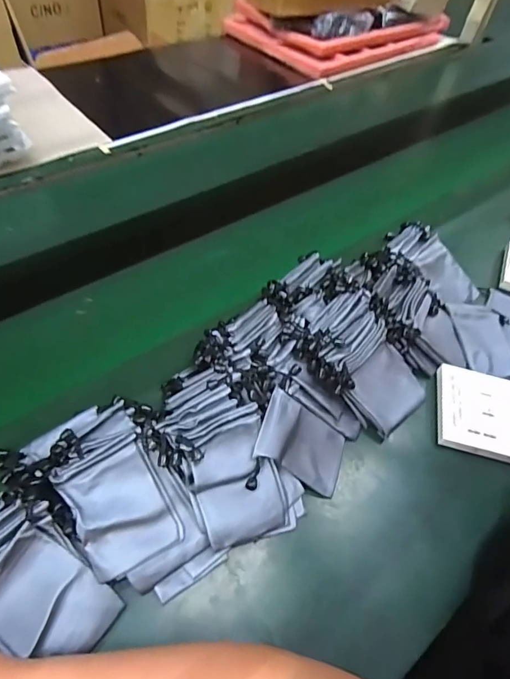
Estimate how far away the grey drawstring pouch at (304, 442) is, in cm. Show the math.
Edges: (262, 421), (340, 468)
Physical size ≈ 9.5 cm
Apparent size = sqrt((340 - 262)^2 + (468 - 421)^2) = 91 px
Focal length ≈ 410 px
Depth = focal length * physical size / apparent size = 410 * 9.5 / 91 = 42.8 cm
